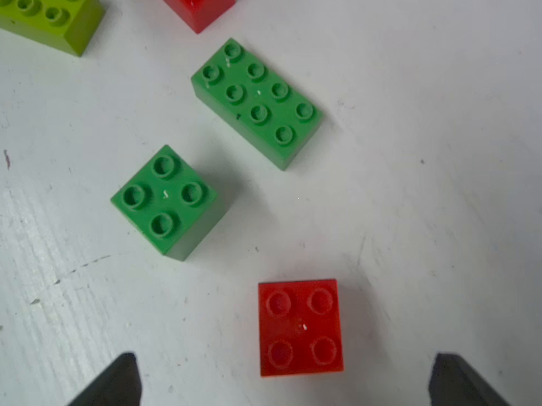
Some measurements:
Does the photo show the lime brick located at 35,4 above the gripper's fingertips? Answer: yes
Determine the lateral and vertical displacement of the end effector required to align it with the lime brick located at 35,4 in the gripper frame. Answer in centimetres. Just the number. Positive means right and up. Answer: -13.1, 7.1
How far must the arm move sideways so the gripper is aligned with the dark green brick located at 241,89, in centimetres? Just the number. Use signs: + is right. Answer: -2.1
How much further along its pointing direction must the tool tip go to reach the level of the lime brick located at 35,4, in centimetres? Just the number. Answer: 14.6
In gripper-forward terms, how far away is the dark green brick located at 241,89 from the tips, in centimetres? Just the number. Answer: 12.2
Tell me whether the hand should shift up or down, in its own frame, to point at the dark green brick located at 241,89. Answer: up
